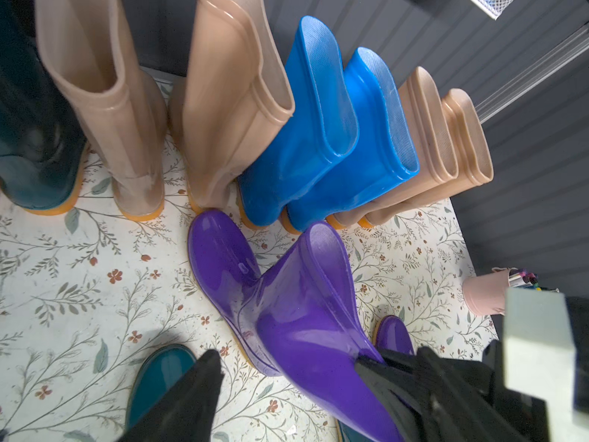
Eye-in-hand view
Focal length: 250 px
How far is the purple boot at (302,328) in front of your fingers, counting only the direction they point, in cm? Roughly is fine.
Approximately 7 cm

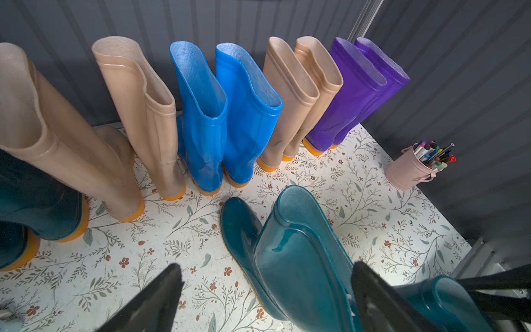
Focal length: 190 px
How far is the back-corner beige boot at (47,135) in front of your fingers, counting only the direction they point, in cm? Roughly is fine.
Approximately 11 cm

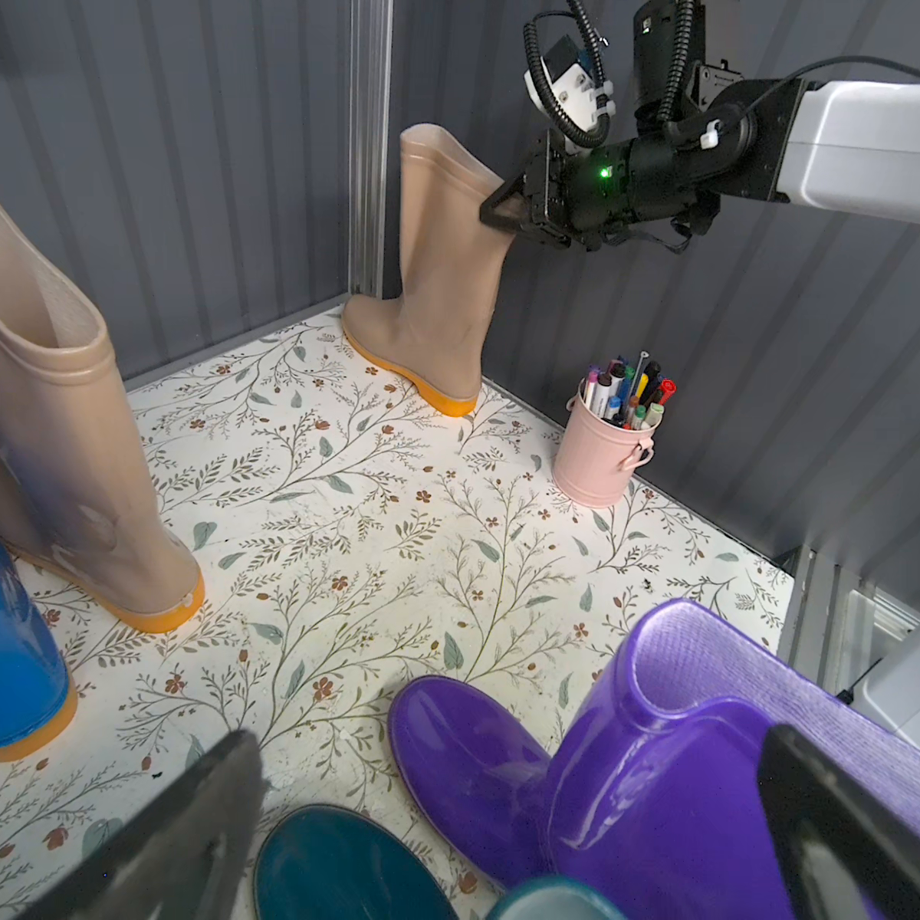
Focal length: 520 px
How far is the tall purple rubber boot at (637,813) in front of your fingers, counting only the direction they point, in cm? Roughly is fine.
Approximately 7 cm

